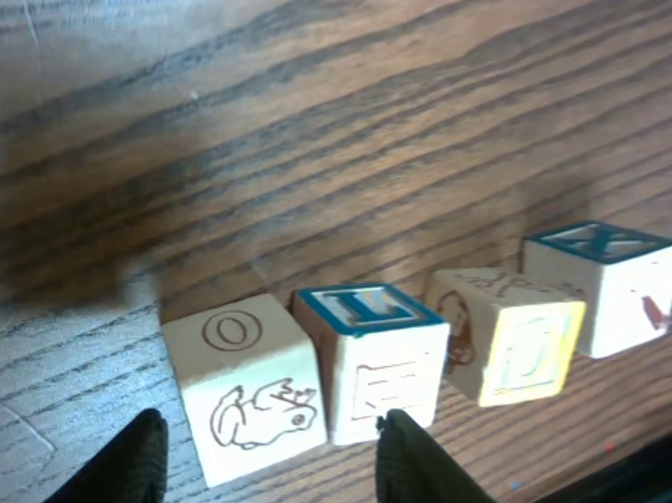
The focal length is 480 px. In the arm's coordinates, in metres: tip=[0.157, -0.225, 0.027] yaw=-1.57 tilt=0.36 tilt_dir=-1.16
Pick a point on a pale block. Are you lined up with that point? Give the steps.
Pale block: at (377, 332)
Where the gripper would land: (246, 408)
Offset right in the image ≈ 0.032 m
Offset up in the image ≈ 0.013 m
Image right, in the arm's axes = (cos(yaw), sin(yaw)) = (cos(-1.57), sin(-1.57)) = (0.001, -1.000)
Image up, in the arm's axes = (-sin(yaw), cos(yaw)) = (1.000, 0.001)
Move = offset right * image right + offset up * image up = 0.032 * (0.001, -1.000) + 0.013 * (1.000, 0.001) = (0.013, -0.032) m
Target = tip + move = (0.157, -0.225) + (0.013, -0.032) = (0.170, -0.257) m
Distance to move = sqrt(0.013^2 + (-0.032)^2) = 0.035 m
Lined up (within 0.02 m)? 0.035 >= 0.02, so no
